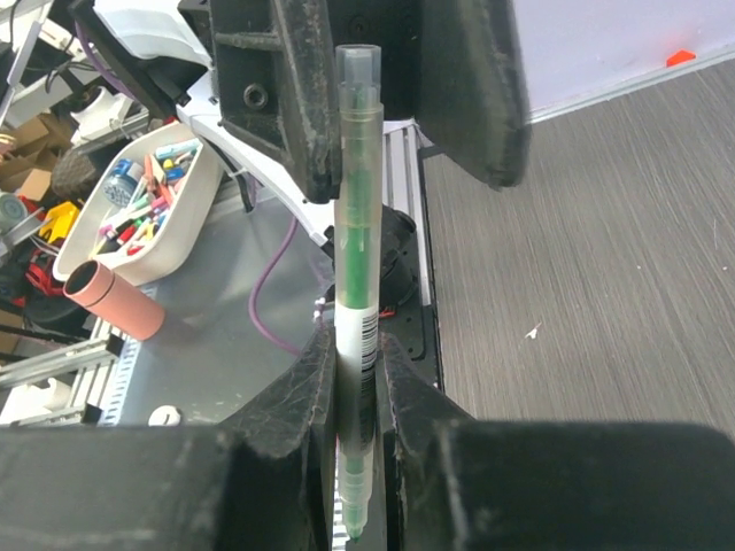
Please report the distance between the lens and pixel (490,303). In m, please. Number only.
0.558
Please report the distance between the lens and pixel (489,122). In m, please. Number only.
0.085
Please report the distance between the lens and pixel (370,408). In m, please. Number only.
0.121
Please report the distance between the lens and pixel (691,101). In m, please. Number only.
0.599
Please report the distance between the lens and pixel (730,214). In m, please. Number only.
0.499
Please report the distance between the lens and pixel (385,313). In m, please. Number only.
0.590
